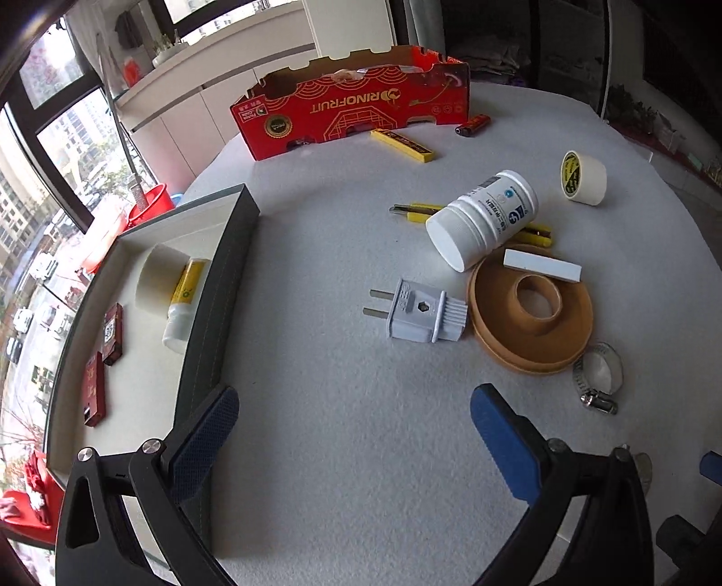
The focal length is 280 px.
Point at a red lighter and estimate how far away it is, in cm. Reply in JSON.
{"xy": [471, 124], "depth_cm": 26.0}
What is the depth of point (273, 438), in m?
0.137
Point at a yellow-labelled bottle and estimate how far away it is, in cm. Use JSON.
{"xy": [182, 302], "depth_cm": 15.1}
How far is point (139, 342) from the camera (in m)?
0.186
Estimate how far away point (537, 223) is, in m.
0.179
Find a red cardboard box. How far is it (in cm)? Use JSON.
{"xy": [351, 113], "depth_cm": 27.3}
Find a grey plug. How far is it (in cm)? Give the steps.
Location: (417, 315)
Endpoints: (408, 339), (423, 284)
Apparent span = √((423 − 408)² + (339 − 284)²) = 57 px
Real span ≈ 3.1 cm
Depth = focal length × real span ÷ apparent span = 280 × 3.1 ÷ 57 = 15.2 cm
